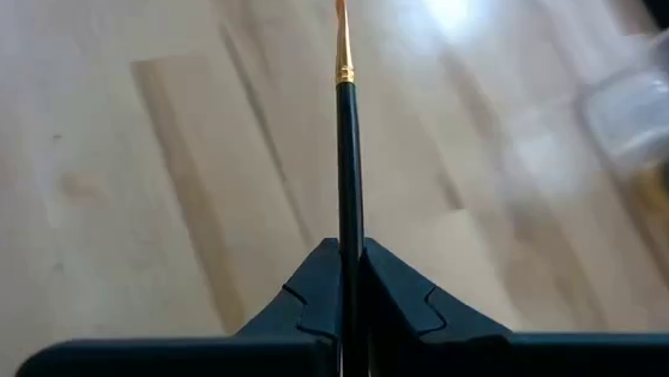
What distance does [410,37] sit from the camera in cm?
22.9

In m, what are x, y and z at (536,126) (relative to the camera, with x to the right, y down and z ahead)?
(0.124, -0.038, 0.244)

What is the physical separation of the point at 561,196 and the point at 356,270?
0.192 metres

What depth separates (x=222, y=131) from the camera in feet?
0.554

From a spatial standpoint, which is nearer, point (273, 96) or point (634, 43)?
point (273, 96)

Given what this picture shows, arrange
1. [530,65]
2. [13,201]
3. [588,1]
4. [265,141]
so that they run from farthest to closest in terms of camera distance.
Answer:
[588,1]
[530,65]
[265,141]
[13,201]

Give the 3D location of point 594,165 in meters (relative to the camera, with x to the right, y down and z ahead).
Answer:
(0.165, -0.015, 0.253)

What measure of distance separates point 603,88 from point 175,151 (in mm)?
291

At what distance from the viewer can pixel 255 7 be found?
19.5cm

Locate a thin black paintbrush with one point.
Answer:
(349, 121)

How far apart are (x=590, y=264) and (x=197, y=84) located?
0.231m

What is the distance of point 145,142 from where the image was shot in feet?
0.510

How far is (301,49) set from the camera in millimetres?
198

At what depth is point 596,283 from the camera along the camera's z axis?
22.2cm

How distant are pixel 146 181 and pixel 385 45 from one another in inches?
5.74

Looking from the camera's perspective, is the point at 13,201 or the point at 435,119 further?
the point at 435,119

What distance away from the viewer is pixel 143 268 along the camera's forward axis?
0.463 feet

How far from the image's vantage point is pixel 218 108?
0.563 feet
